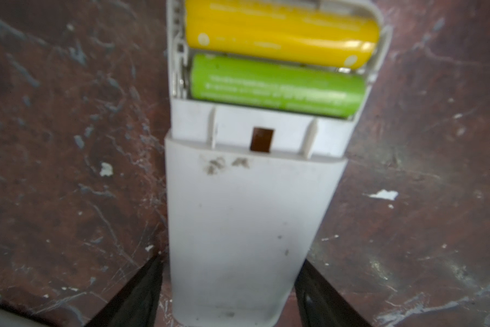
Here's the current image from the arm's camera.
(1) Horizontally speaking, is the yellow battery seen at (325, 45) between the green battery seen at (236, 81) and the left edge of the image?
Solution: no
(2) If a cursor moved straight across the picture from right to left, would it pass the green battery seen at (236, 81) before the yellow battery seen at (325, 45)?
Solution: no
